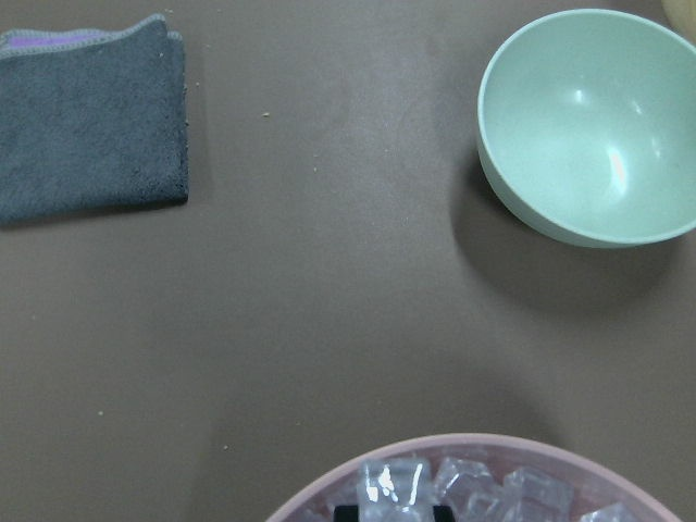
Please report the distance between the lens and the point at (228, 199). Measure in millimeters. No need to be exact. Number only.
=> 304
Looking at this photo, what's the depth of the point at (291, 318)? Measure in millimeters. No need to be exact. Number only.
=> 283
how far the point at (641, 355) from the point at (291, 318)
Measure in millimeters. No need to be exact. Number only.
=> 194
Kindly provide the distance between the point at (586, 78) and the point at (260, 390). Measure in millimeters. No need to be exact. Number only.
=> 261
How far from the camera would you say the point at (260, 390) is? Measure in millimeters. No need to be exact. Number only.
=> 272
